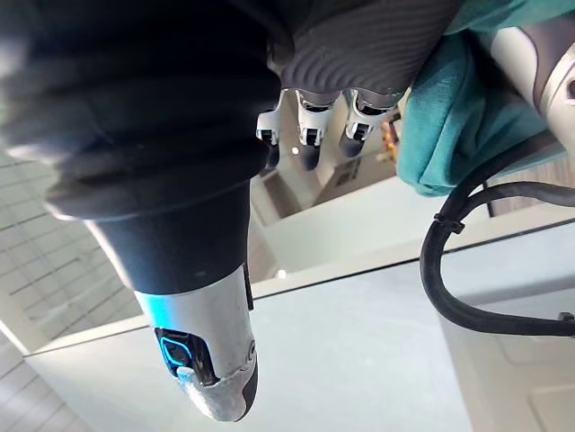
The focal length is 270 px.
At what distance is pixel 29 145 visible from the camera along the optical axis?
0.05 m

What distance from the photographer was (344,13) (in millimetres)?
66

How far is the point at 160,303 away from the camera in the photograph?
0.06m

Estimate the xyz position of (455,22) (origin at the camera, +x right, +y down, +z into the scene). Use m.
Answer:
(0.053, -0.062, 0.082)

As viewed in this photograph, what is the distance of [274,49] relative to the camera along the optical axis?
64 mm

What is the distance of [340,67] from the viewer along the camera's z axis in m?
0.09

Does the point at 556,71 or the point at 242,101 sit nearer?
the point at 242,101

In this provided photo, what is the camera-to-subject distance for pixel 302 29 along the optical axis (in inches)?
2.65

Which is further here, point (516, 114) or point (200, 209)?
point (516, 114)

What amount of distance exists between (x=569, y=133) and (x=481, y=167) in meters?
0.04

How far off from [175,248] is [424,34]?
8.8 centimetres

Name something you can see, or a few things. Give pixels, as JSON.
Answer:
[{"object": "teal cloth", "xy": [458, 118]}, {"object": "pale flat panel", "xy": [359, 342]}]

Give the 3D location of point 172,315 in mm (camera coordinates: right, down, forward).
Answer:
(-25, 21, 63)

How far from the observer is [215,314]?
0.06 metres

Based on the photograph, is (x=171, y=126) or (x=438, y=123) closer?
(x=171, y=126)

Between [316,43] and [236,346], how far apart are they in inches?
3.33

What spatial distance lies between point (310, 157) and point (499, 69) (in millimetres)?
98

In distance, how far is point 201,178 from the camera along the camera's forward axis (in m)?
0.05
